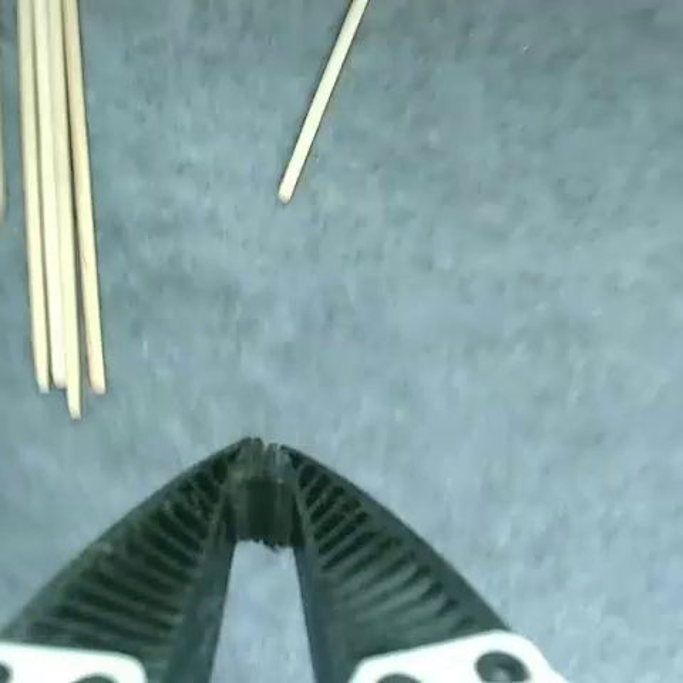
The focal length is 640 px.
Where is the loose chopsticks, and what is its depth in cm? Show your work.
Pixel: (54, 199)
Edge pixels: (25, 211), (91, 206)
Apparent size = sqrt((91 - 25)^2 + (211 - 206)^2) = 66 px
Real size: about 2.6 cm
Distance from the camera = focal length * real size / apparent size = 640 * 2.6 / 66 = 25.2 cm
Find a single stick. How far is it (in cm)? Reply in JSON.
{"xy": [322, 98], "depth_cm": 26.1}
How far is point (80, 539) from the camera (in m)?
0.257
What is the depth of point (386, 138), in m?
0.263
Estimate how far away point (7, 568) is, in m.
0.256
